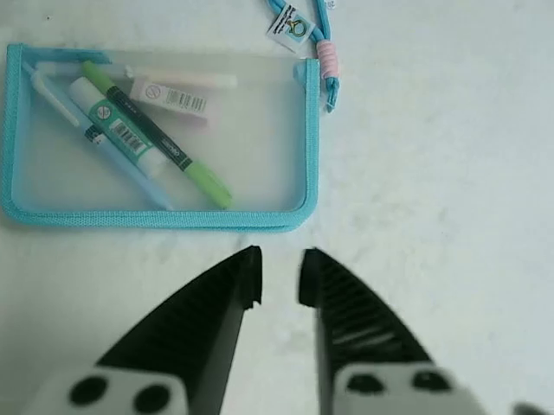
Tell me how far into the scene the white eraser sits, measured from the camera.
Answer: 0.300 m
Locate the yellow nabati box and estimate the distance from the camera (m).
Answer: can't see any yellow nabati box
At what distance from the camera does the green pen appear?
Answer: 0.290 m
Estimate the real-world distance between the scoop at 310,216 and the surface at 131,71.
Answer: not in view
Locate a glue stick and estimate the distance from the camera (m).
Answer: 113,125, 0.287 m
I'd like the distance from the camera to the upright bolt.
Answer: not in view
